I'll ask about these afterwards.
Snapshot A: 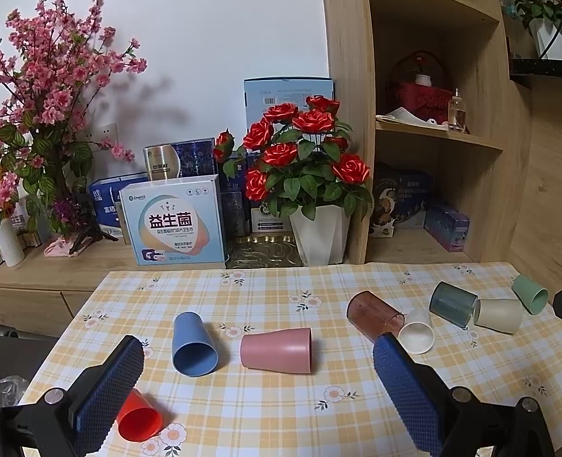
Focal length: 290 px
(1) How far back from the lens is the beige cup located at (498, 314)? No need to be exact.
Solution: about 43 centimeters
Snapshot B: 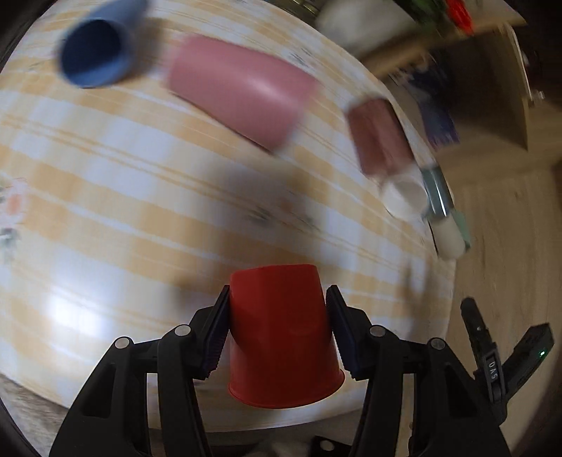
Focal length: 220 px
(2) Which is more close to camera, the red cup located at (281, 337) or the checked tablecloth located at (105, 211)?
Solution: the red cup
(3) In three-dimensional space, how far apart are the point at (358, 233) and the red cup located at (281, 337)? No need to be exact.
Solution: about 18 centimeters
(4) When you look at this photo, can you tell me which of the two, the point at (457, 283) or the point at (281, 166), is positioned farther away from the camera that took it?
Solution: the point at (457, 283)
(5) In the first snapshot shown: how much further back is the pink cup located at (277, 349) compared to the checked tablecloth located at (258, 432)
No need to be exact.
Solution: about 8 centimeters
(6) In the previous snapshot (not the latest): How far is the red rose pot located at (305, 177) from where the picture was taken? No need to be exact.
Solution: about 54 centimeters
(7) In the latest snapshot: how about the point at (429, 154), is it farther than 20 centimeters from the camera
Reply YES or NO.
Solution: YES
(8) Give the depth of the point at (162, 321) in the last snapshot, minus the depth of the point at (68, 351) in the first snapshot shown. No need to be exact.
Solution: -28 centimeters
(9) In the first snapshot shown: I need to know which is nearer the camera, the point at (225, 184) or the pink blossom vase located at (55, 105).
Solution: the pink blossom vase located at (55, 105)
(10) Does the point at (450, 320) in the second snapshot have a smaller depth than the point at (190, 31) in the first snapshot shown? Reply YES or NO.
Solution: YES
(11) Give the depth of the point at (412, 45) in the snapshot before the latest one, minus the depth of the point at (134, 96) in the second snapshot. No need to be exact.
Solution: 64 centimeters
